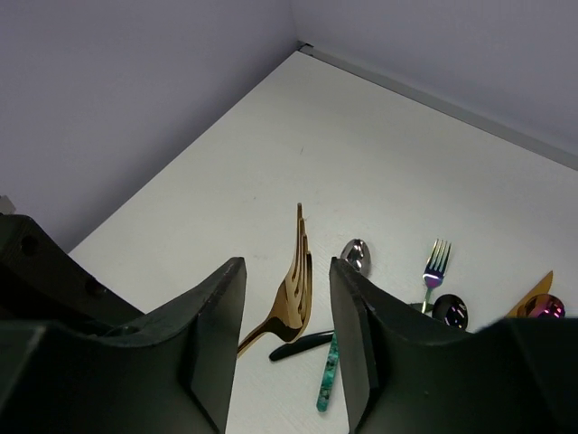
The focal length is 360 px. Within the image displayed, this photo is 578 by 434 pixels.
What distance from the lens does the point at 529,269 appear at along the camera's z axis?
42.7cm

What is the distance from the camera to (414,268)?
1.508 ft

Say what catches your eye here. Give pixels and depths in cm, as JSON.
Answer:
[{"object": "magenta spoon", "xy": [546, 307], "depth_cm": 38.2}]

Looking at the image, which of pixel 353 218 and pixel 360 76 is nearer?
pixel 353 218

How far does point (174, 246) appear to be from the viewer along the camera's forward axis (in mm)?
561

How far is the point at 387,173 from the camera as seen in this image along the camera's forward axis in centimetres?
54.0

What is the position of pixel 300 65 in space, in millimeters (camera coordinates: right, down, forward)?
(29, -301, 712)

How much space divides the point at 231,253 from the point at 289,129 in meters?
0.25

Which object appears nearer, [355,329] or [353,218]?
[355,329]

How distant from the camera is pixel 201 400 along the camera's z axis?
0.272 feet

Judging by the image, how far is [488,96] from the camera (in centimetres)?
53.2

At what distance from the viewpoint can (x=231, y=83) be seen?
2.321ft

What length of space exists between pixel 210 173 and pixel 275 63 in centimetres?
30.6

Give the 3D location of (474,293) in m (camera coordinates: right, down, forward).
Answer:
(0.229, 0.094, 0.428)

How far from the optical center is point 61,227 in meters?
0.62

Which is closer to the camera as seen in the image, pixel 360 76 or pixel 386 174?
pixel 386 174

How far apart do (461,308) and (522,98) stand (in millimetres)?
315

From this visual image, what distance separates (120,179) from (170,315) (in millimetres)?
634
